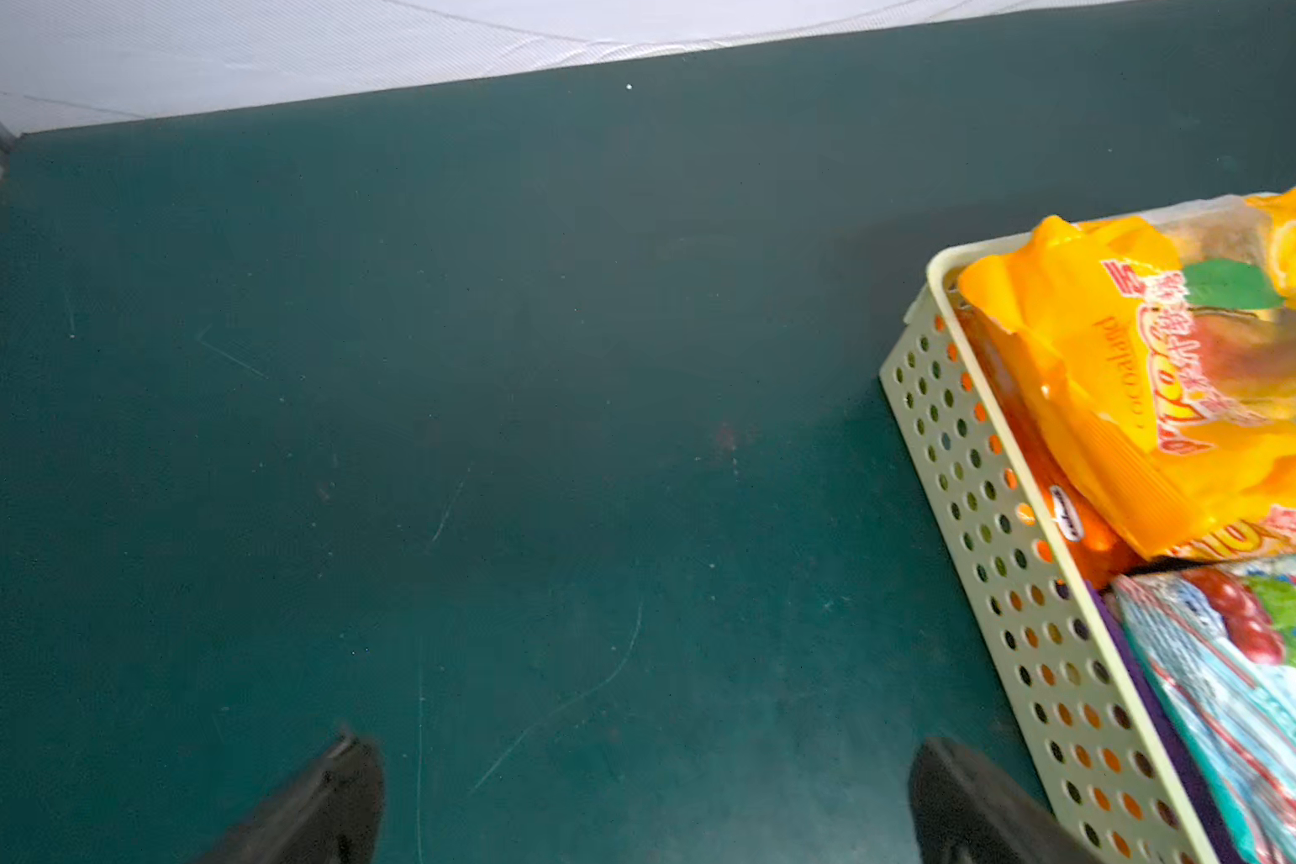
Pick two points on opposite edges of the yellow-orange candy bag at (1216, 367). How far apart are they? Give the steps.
Actual size ≈ 13.5 cm
Opposite edges: (1195, 203), (1242, 557)
Size in the image = √((1242 - 1195)² + (557 - 203)²) = 357 px
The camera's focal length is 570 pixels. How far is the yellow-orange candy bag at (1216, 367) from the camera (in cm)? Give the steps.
Depth = focal length × actual size / size in the image = 570 × 13.5 / 357 = 21.6 cm
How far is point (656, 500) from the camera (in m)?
0.297
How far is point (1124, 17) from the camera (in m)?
0.450
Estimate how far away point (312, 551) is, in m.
0.282
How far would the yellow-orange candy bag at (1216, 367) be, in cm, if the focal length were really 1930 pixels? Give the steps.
Depth = focal length × actual size / size in the image = 1930 × 13.5 / 357 = 73.0 cm
